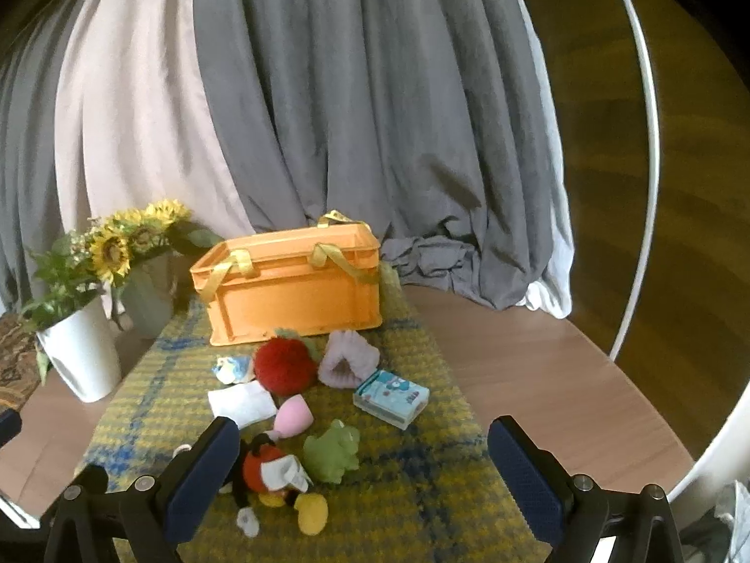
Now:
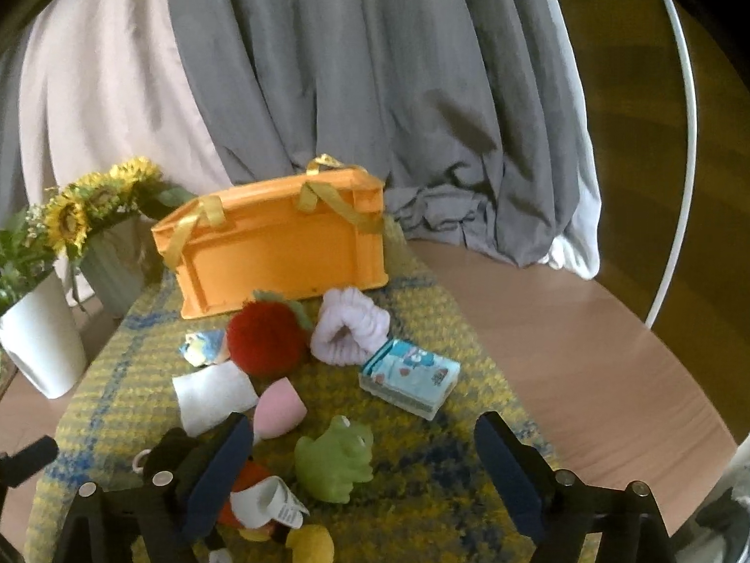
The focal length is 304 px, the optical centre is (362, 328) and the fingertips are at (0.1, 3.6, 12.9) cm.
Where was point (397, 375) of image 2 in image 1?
[380, 396]
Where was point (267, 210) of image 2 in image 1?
[286, 263]
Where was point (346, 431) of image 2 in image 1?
[341, 430]
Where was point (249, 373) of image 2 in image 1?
[270, 391]
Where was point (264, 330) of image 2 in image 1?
[283, 359]
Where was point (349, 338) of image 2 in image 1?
[347, 368]
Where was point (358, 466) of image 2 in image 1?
[349, 456]
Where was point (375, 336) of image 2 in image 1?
[367, 367]
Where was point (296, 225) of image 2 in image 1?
[309, 277]
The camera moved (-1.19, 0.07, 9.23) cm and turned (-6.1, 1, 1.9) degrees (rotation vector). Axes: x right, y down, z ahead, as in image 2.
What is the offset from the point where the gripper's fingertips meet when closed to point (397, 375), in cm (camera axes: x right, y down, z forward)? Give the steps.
Same point in image 1: (380, 396)
Lens distortion: small
Corrected for the turn = (380, 396) rotated by (6.1, -1, -1.9) degrees = (376, 362)
Shift in x = 376 - 397 = -21 px
Pixels from centre = 376 - 362 = 14 px
Depth = (focal length * move right - pixels from centre * move ahead) / shift = (304 * (-1.19) - 14 * 9.23) / (-21) = (-361.76 - 129.22) / (-21) = -490.98 / (-21) = 23.4 cm
Right of the camera = (x - centre x) * depth / focal length = (397 - 362) * 23.4 / 304 = 2.7 cm
Down from the camera = (y - centre y) * depth / focal length = (375 - 328) * 23.4 / 304 = 3.6 cm
From the fingertips = (right, down, depth) - fingertips = (2.7, 3.6, 23.4) - (0.1, 3.6, 12.9) = (2.6, 0.0, 10.5) cm
Would closing now pinch that exact spot? no
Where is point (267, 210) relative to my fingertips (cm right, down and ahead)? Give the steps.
Same point in image 1: (286, 263)
Lens distortion: too large to triangulate
Depth by eye ~ 30.8 cm
Right of the camera ~ -10.7 cm
Down from the camera ~ -13.2 cm
From the fingertips = (right, down, depth) - fingertips = (-10.7, -13.2, 30.8) - (0.1, 3.6, 12.9) = (-10.8, -16.8, 17.9) cm
Would closing now pinch that exact spot? no
